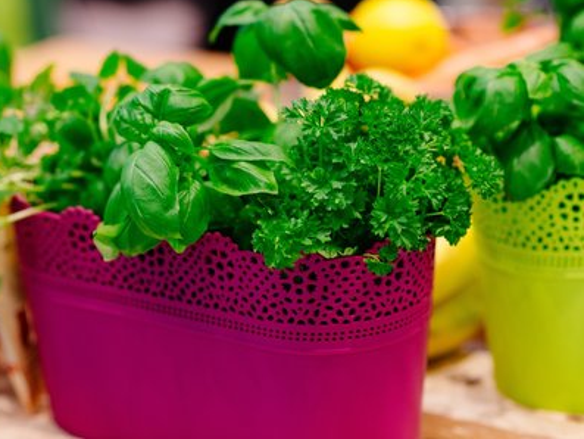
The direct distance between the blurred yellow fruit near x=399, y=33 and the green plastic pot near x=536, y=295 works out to 36cm.
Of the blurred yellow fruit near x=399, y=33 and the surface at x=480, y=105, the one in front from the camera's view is the surface at x=480, y=105.
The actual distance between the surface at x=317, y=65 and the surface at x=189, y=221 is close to 14cm.
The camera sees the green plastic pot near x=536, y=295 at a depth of 99cm.
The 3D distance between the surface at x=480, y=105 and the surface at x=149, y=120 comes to 21cm.
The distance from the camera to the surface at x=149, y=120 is 87cm.
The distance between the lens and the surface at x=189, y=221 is 86cm.
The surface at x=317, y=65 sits 93cm from the camera.
